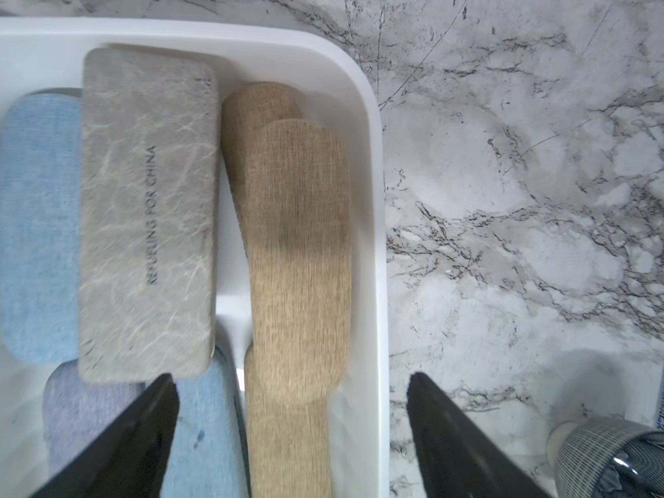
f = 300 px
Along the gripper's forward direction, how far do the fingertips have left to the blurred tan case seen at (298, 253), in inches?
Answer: 3.0 in
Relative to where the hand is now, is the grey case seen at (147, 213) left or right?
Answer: Left
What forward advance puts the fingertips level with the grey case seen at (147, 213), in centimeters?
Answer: 7.6 cm
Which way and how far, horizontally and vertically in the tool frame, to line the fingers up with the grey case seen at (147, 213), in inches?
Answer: Left: 3.0 in, then up: 1.1 in
